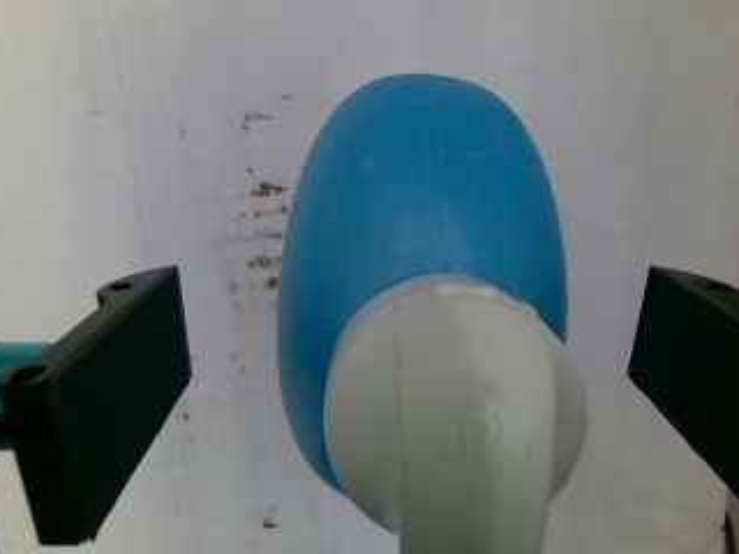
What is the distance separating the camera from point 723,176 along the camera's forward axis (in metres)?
0.248

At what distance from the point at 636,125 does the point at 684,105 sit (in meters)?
0.025

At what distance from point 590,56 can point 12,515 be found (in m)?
0.377

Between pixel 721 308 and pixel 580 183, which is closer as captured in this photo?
pixel 721 308

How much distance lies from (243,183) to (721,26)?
0.237m

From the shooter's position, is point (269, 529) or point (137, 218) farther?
point (269, 529)

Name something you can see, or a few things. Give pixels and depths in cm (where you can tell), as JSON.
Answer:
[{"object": "white cap", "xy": [453, 416]}, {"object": "table cover", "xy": [15, 148], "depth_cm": 23.1}]

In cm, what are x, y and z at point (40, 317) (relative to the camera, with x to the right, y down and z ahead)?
(-16.3, 2.0, 24.6)

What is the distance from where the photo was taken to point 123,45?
22.5 centimetres

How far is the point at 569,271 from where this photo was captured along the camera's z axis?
0.254m

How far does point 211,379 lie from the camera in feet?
0.839

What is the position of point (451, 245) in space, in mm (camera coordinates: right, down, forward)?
(13, -5, 80)

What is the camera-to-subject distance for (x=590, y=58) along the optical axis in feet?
0.771

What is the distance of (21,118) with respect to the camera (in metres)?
0.229

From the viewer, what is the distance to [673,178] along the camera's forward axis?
0.247 metres

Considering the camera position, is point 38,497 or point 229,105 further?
point 229,105

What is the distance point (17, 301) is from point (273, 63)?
0.560 feet

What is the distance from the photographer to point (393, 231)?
0.081m
